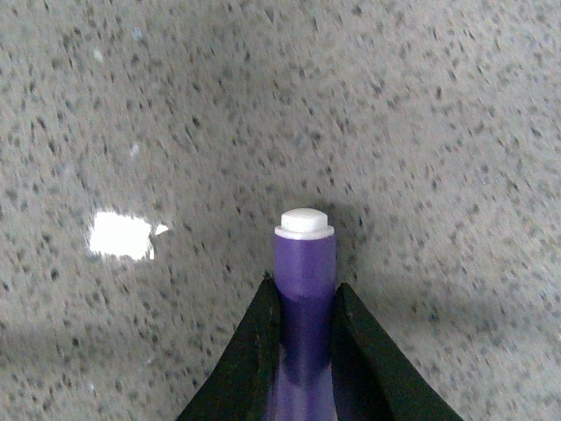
measured depth of pixel x=359, y=10: 10 centimetres.
d(pixel x=229, y=261, pixel x=254, y=232): 1 centimetre.
distance from camera to pixel x=471, y=49: 10 centimetres.
pixel x=210, y=55 depth value: 9 centimetres.
sensor-to-pixel x=309, y=378 distance: 9 centimetres.
lens-to-pixel x=254, y=232 distance: 10 centimetres.
